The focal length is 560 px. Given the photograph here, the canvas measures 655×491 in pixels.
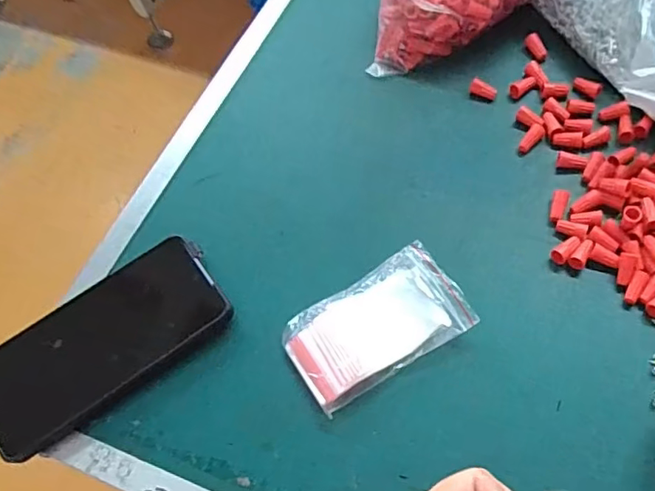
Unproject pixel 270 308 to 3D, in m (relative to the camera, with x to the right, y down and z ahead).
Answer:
(-0.037, 0.045, 0.395)

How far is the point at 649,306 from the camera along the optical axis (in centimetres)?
33.9

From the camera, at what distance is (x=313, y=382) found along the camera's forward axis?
1.175ft

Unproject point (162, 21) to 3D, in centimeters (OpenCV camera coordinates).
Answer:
(-45.7, -64.2, 176.7)

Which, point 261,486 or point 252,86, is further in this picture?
point 252,86

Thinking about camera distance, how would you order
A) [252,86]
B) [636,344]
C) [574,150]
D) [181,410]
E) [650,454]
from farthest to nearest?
[252,86]
[574,150]
[181,410]
[636,344]
[650,454]

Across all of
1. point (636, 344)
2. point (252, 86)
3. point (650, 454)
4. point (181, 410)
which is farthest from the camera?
point (252, 86)

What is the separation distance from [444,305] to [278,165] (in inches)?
7.13

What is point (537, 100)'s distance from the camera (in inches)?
17.48

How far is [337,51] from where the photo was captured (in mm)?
501

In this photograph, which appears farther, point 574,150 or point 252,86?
point 252,86

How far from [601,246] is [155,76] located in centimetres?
176.1

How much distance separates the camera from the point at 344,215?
16.79 inches

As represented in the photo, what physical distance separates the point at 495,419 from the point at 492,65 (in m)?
0.30

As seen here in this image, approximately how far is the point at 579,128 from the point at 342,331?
24.2cm

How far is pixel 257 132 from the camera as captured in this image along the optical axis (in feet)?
1.54

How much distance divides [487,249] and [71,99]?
167.4cm

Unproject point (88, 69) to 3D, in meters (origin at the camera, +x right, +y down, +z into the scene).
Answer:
(-0.669, -0.499, 1.777)

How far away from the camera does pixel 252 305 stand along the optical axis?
0.40 metres

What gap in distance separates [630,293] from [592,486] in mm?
130

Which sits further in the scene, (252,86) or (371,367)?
(252,86)

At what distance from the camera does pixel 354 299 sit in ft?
1.22

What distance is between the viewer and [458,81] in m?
0.47
